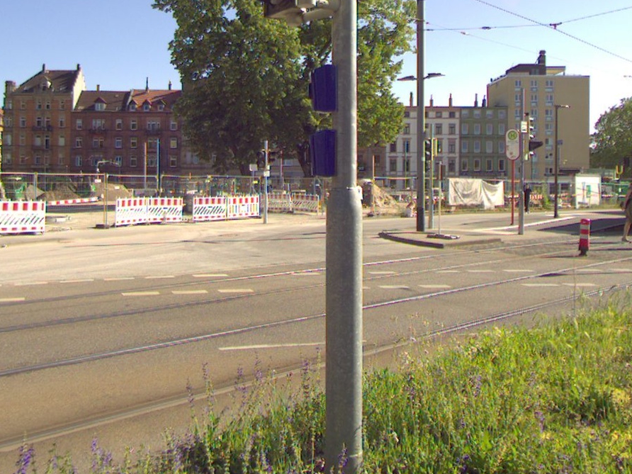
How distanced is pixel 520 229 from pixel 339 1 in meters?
20.7

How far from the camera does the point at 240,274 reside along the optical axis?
11190 mm

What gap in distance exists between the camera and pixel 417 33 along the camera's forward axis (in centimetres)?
2255

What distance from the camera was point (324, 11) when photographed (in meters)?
2.99

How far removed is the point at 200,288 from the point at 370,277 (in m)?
2.83

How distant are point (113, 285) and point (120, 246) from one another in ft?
22.6

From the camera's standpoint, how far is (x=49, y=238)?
63.4 ft

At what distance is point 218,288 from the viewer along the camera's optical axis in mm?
9684

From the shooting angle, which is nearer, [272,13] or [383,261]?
[272,13]

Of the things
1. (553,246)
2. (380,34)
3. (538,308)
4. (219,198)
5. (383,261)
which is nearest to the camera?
(538,308)

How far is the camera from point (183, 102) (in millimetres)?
56320

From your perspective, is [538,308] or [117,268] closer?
[538,308]

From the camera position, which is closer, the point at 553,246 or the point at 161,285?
the point at 161,285

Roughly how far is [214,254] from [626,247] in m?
10.1

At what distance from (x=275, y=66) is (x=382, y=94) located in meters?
10.9

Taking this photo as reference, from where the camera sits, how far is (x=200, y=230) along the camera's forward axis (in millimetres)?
22345

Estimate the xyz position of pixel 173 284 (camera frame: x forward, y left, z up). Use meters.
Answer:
(10.05, 2.07, -0.66)

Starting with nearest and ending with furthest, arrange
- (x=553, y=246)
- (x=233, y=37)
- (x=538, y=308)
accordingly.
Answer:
1. (x=538, y=308)
2. (x=553, y=246)
3. (x=233, y=37)

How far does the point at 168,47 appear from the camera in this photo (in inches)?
2118

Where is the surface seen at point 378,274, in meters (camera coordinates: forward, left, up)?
(11.63, -0.99, -0.57)

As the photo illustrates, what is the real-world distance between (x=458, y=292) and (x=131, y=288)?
14.6 feet

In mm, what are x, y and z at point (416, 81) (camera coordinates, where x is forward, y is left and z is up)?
(22619, -3213, 4838)

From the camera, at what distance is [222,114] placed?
51.0 m
